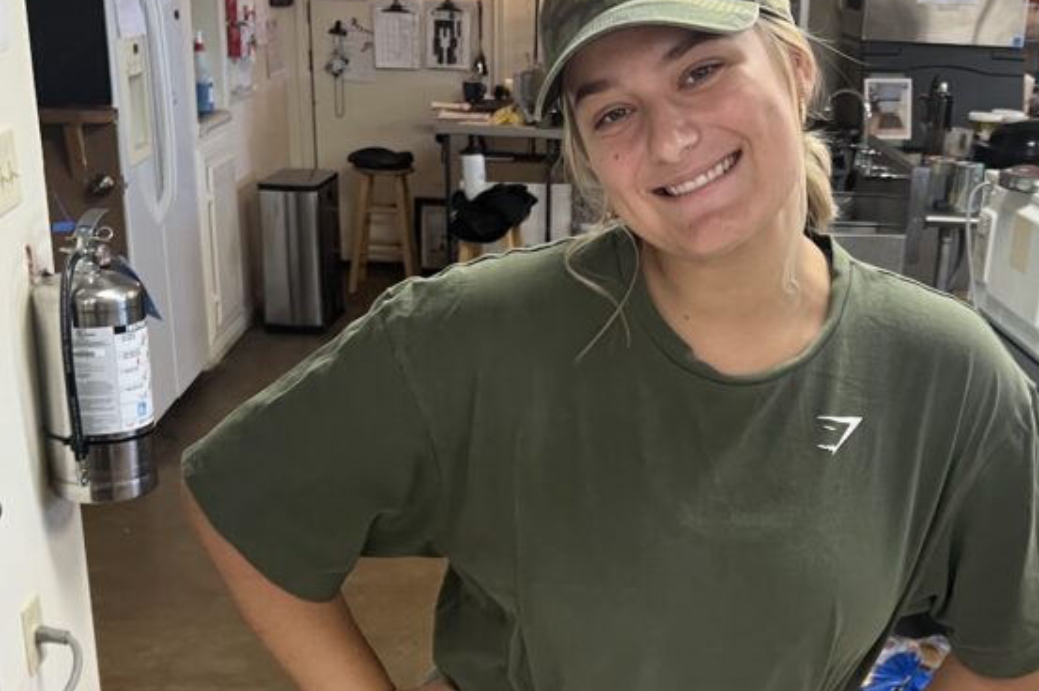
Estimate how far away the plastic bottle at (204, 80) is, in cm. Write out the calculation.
Endpoints: (201, 33), (206, 117)
Real size ≈ 32.3 cm
Size in the image = √((206 - 201)² + (117 - 33)²) = 84 px
Focal length ≈ 1380 px
Depth = focal length × real size / size in the image = 1380 × 32.3 / 84 = 530.6 cm
